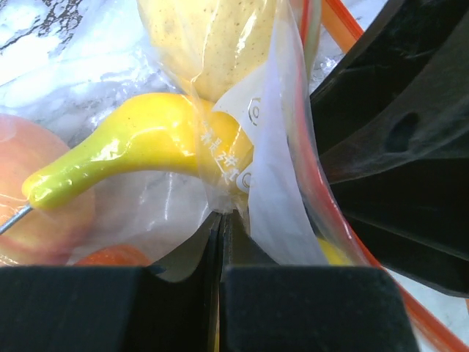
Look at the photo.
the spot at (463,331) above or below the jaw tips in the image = Below.
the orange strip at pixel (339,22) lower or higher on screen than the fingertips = Higher.
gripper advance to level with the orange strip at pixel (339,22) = 8 cm.
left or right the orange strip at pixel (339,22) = Right.
